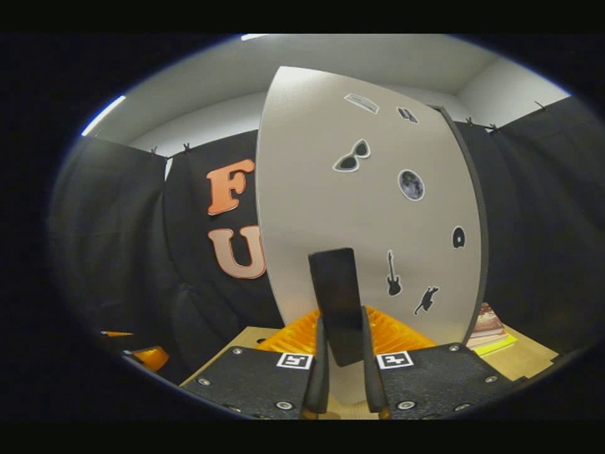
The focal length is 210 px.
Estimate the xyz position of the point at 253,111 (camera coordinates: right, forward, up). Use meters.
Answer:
(-0.493, 1.453, 1.132)

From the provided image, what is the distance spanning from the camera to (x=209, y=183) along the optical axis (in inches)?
39.50

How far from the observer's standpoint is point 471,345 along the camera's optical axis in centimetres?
36.4

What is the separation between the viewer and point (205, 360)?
31.09 inches

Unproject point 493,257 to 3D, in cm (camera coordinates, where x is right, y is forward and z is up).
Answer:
(97.6, 67.8, -18.0)

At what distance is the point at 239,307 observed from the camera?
3.266 ft

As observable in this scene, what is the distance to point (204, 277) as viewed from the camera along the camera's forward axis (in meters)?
0.995

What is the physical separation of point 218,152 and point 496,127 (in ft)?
5.676

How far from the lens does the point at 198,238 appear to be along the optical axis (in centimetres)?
100.2

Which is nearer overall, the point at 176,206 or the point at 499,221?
the point at 499,221

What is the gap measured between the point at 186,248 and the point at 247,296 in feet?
1.488

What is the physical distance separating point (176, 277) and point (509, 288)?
6.189ft

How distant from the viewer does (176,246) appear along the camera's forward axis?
3.201 feet

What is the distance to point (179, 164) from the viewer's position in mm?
1011

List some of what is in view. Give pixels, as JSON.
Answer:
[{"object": "cabinet door", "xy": [367, 214]}]

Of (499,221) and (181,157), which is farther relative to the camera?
(181,157)

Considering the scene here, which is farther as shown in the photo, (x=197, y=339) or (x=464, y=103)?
(x=464, y=103)

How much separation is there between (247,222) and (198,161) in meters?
0.552
